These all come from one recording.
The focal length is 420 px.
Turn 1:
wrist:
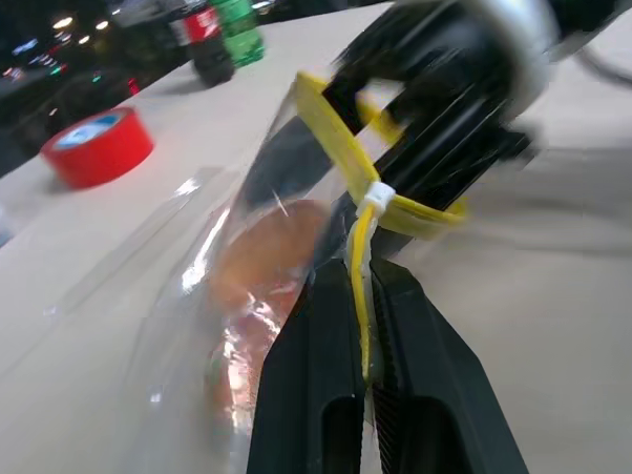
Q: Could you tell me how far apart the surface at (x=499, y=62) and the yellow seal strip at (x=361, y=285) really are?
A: 8.0 cm
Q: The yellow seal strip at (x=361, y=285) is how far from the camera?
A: 8.1 cm
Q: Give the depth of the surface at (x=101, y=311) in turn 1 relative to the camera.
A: 25.8 cm
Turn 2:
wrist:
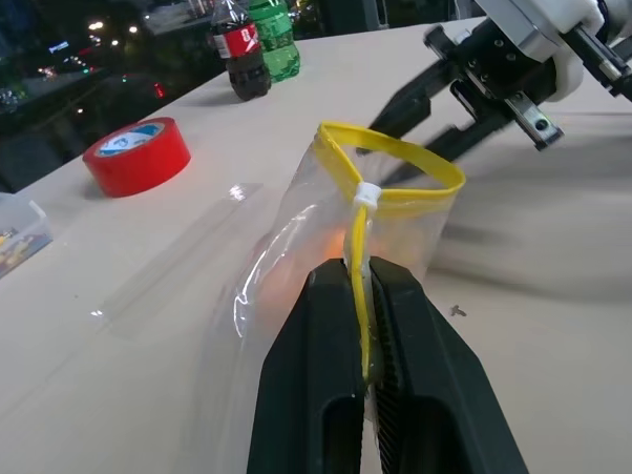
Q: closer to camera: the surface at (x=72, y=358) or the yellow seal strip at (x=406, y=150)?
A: The yellow seal strip at (x=406, y=150)
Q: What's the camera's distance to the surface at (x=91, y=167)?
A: 44.5 cm
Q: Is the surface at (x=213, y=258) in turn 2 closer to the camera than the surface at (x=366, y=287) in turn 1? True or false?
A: False
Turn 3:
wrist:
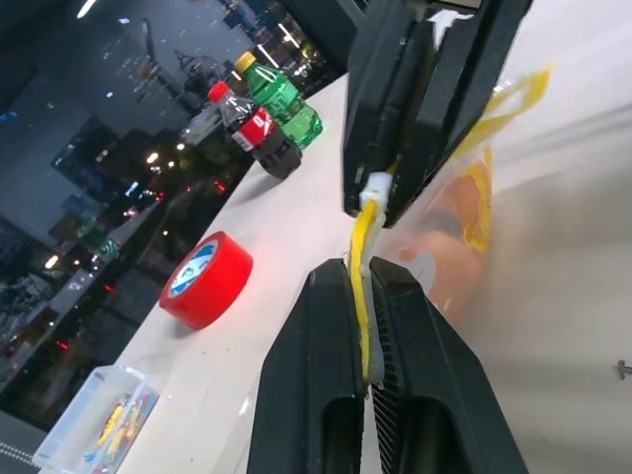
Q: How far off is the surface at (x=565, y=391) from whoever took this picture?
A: 15.3 cm
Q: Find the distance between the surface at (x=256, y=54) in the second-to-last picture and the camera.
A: 56.0 cm
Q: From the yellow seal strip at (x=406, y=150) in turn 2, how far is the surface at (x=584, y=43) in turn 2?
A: 7.8 cm
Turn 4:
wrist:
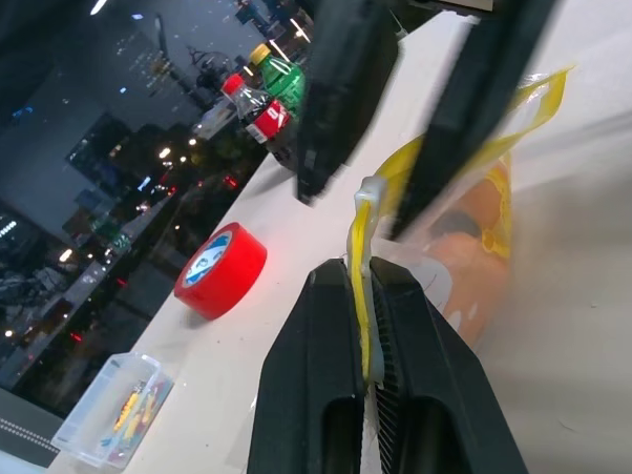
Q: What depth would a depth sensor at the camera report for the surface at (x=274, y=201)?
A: 57.7 cm
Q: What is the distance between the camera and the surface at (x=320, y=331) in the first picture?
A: 6.7 cm
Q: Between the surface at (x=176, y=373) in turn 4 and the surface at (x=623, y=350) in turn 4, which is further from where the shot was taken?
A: The surface at (x=176, y=373) in turn 4
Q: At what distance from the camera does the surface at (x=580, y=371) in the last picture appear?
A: 15.5 cm
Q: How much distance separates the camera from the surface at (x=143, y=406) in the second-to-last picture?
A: 39.7 cm
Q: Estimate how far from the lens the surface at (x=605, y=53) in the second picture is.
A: 15.8 cm
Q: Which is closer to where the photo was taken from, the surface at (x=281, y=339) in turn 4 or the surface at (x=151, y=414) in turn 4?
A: The surface at (x=281, y=339) in turn 4
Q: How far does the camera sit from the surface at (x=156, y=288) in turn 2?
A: 29.0 cm
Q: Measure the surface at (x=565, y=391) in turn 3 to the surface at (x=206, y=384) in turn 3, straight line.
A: 28.7 cm
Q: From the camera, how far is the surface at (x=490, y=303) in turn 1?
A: 17.7 cm
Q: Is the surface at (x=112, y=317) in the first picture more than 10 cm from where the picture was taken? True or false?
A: True
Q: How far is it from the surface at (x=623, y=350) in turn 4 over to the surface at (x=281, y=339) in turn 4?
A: 14.3 cm
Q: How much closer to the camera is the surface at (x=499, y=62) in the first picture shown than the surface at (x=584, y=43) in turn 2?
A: 4.4 cm
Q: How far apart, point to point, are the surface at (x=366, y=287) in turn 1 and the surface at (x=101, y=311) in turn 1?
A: 23.2 cm
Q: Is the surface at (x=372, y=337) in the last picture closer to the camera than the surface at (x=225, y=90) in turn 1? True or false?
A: True
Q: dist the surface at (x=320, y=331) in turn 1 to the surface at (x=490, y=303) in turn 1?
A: 13.3 cm
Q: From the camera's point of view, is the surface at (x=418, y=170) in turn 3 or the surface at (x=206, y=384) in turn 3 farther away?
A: The surface at (x=206, y=384) in turn 3
